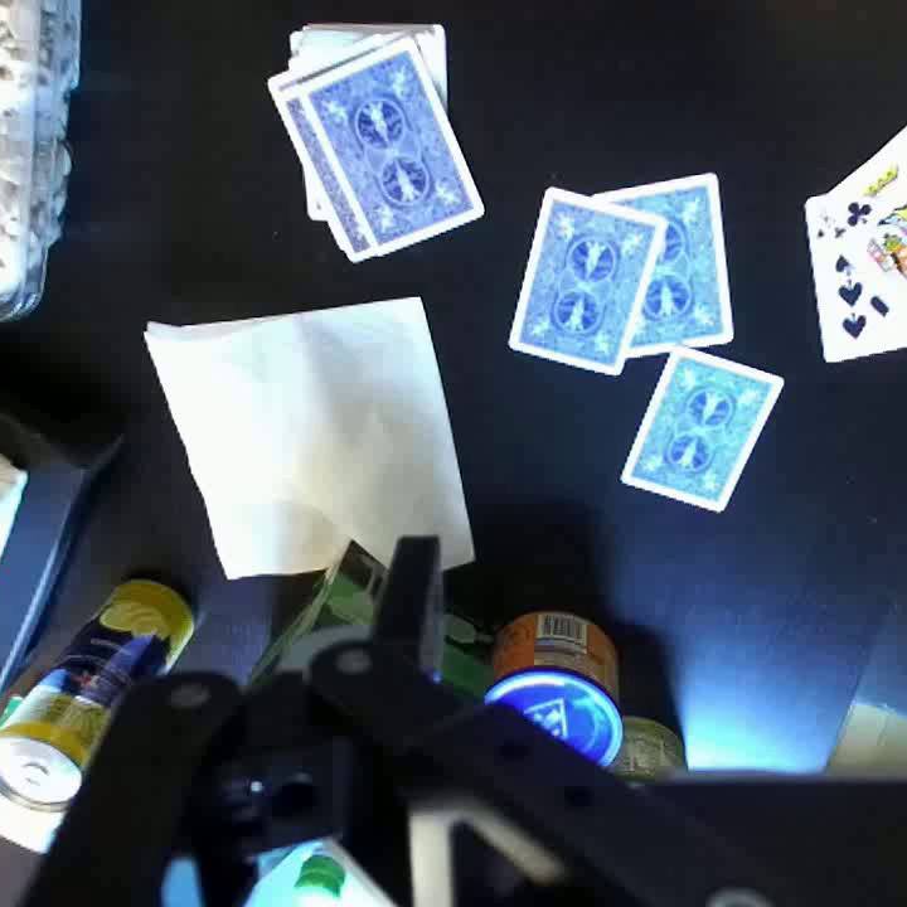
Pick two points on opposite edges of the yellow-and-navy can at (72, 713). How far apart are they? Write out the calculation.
True size ≈ 14.5 cm
Endpoints: (10, 797), (167, 586)
Apparent size = √((167 − 10)² + (797 − 586)²) = 263 px
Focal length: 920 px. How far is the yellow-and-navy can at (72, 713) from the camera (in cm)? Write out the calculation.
Depth = focal length × true size / apparent size = 920 × 14.5 / 263 = 50.7 cm
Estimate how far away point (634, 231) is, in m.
0.467
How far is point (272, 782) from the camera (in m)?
0.111
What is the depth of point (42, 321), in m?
0.517
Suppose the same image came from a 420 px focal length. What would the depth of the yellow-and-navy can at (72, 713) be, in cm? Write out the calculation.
Depth = focal length × true size / apparent size = 420 × 14.5 / 263 = 23.2 cm
